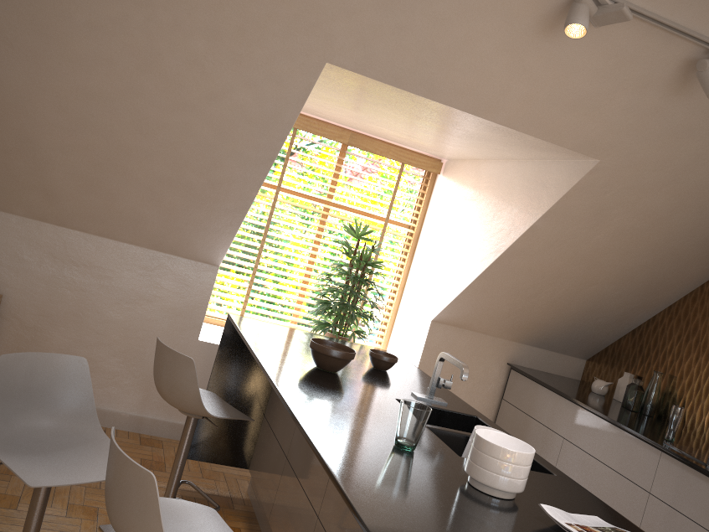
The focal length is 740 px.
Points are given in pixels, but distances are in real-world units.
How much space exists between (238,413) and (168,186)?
131 cm

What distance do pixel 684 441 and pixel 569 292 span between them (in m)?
1.08

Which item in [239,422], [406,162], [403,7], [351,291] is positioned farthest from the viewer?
[406,162]

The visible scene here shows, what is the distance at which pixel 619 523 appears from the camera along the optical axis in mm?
2252

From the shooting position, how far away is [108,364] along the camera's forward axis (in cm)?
439

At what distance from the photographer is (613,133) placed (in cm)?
347

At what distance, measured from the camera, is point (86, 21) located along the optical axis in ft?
9.91

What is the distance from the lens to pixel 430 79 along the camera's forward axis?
10.6ft

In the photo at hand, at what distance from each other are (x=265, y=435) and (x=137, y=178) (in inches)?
59.1

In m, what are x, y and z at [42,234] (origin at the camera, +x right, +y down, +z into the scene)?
(-1.76, -0.18, 4.18)

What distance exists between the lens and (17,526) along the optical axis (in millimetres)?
3070

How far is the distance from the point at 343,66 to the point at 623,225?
187cm

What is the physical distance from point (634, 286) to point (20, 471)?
11.9 ft

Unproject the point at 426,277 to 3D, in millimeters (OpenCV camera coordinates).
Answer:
(504, 81, 5202)

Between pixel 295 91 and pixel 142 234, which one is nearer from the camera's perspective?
pixel 295 91

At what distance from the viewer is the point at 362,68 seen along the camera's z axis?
3185 millimetres

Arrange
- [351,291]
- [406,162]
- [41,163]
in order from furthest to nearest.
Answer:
[406,162], [351,291], [41,163]

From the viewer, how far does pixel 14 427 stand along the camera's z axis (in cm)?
237

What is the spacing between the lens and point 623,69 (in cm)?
315

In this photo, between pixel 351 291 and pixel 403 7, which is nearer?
pixel 403 7

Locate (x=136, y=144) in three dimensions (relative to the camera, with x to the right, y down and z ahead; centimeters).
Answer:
(-107, -60, 363)

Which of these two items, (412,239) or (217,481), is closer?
(217,481)

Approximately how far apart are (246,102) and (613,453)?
265 cm
